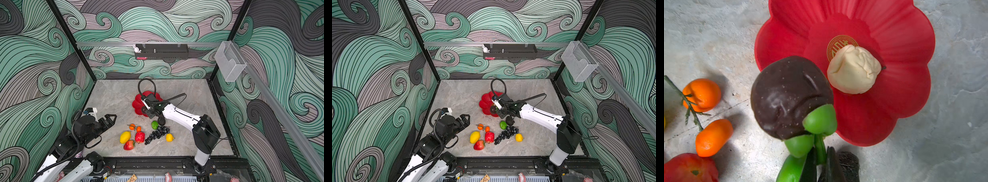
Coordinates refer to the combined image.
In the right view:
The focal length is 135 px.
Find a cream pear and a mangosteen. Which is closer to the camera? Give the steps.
Cream pear: pixel (852, 69), depth: about 16.2 cm
Mangosteen: pixel (790, 96), depth: about 7.9 cm
Depths: 7.9 < 16.2
Closer: mangosteen
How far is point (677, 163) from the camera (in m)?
0.151
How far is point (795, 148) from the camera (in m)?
0.081
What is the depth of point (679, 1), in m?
0.209
